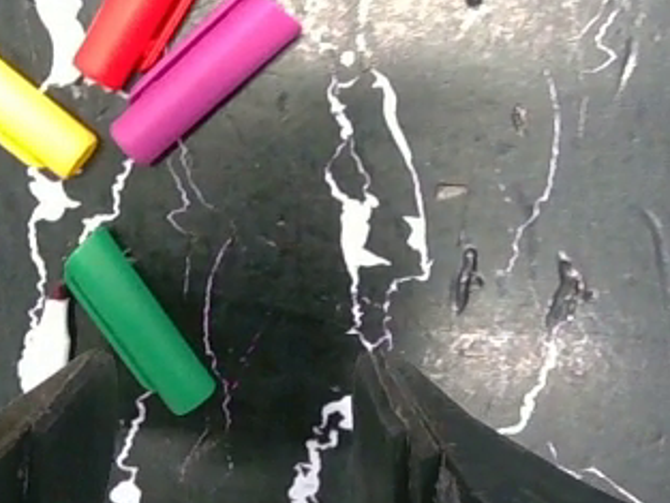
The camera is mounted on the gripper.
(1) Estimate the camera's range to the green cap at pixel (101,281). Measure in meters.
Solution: 0.170 m
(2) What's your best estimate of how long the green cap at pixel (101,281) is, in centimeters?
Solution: 4.0 cm
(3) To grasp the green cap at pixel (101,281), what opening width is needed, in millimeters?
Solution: 13 mm
